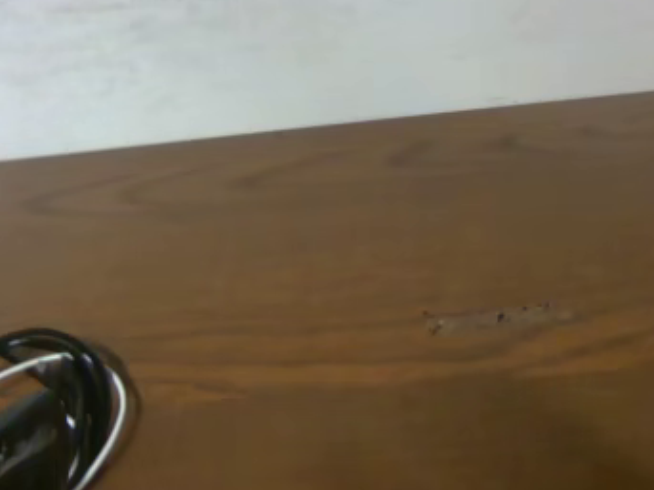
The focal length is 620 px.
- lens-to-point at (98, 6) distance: 56.7cm.
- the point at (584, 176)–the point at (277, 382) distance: 29.1cm.
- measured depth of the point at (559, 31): 55.4cm.
